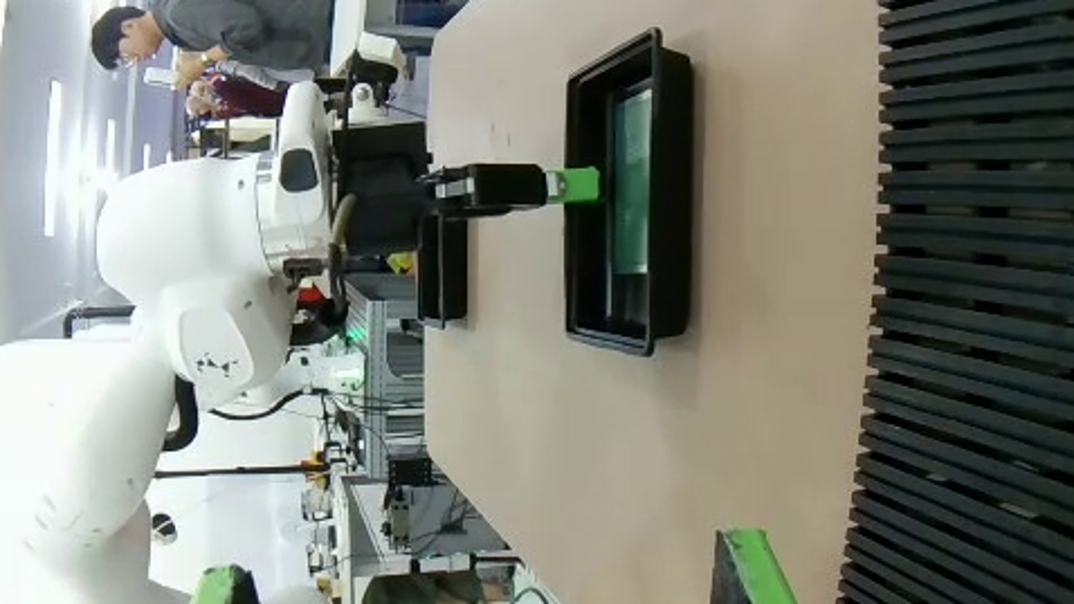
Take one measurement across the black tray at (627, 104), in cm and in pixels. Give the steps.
Actual size ≈ 19.0 cm
Edge pixels: (629, 43), (629, 351)
Size in pixels = 351 − 43 = 308 px
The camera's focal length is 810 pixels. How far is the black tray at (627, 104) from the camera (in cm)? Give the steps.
Depth = focal length × actual size ÷ size in pixels = 810 × 19.0 ÷ 308 = 50.0 cm
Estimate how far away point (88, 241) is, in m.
5.635
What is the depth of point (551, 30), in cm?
66.8
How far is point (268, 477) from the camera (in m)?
2.934
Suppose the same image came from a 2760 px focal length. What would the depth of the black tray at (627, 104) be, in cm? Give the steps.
Depth = focal length × actual size ÷ size in pixels = 2760 × 19.0 ÷ 308 = 170.3 cm
